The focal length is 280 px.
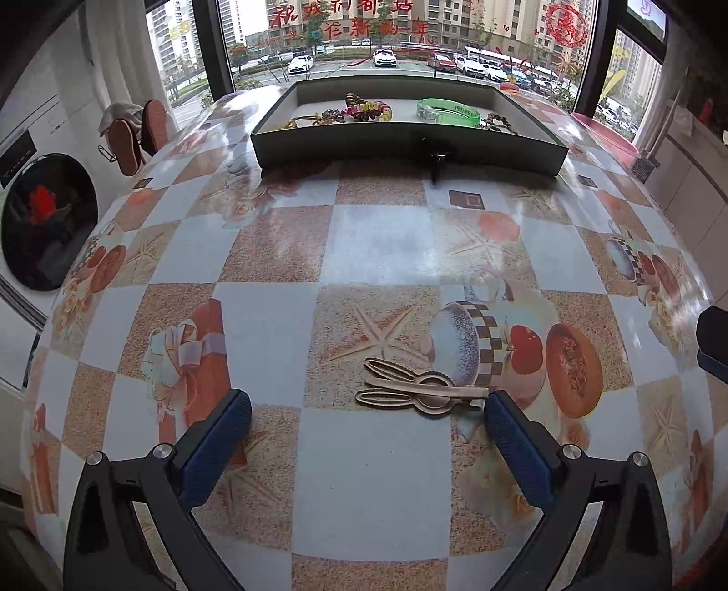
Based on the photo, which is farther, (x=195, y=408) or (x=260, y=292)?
(x=260, y=292)

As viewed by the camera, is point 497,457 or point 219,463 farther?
point 497,457

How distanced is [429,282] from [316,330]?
0.209 feet

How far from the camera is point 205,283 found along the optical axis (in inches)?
5.90

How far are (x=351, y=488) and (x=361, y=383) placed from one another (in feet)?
0.15

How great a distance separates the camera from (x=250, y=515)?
0.09 metres

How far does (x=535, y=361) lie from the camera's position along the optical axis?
0.396ft

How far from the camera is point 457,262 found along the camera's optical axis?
0.15m

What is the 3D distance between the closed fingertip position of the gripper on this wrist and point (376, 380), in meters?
0.01

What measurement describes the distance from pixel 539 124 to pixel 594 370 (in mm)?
269

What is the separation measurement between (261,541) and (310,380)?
78 mm

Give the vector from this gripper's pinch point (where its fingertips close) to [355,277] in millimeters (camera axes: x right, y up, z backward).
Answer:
(-6, 53, -18)

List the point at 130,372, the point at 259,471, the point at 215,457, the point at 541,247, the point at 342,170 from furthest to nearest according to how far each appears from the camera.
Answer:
the point at 342,170, the point at 541,247, the point at 130,372, the point at 259,471, the point at 215,457

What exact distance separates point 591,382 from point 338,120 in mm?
297

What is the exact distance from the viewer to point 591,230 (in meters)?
0.17

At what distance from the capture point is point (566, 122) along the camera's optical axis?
303 mm

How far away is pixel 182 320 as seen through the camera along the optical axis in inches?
5.40

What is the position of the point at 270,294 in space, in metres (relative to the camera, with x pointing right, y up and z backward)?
(-0.052, 0.009, -0.144)

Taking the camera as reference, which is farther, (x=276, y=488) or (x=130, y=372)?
(x=130, y=372)

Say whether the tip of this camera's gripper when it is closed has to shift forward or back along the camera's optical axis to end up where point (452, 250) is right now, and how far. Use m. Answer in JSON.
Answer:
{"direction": "forward", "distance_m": 0.027}

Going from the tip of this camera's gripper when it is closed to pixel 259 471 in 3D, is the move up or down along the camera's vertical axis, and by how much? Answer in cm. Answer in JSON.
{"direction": "down", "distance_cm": 3.3}

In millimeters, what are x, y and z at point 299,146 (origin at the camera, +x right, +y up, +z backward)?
(-55, 135, -197)

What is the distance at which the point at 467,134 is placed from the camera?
0.609 ft

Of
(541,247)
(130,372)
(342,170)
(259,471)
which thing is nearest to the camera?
(259,471)

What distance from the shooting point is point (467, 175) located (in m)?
0.20

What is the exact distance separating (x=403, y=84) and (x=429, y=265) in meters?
0.32

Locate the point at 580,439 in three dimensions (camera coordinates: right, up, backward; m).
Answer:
(0.105, -0.063, -0.097)
